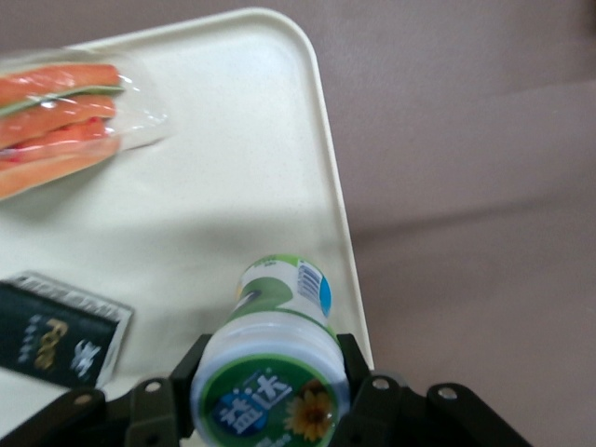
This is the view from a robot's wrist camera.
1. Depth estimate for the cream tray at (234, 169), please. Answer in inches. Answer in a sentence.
The cream tray at (234, 169) sits 8.8 inches from the camera.
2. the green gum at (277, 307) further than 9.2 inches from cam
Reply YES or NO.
NO
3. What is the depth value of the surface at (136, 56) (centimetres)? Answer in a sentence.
Measured from the camera, the surface at (136, 56) is 20.7 centimetres away.
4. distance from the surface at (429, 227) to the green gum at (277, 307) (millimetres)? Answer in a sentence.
The direct distance between the surface at (429, 227) and the green gum at (277, 307) works out to 142 millimetres.
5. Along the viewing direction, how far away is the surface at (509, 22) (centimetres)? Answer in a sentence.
The camera is separated from the surface at (509, 22) by 21.4 centimetres.
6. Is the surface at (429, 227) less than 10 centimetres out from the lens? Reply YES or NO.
NO
